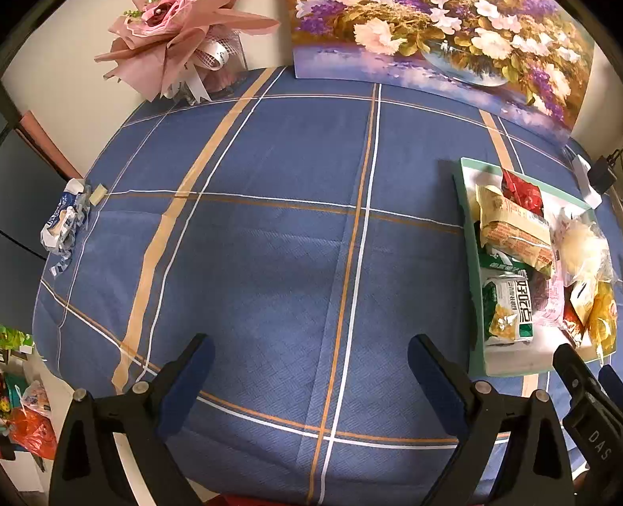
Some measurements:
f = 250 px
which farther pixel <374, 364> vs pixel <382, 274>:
Pixel <382, 274>.
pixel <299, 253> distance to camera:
9.1 inches.
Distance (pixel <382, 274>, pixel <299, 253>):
3.1 inches.
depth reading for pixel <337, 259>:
8.8 inches.
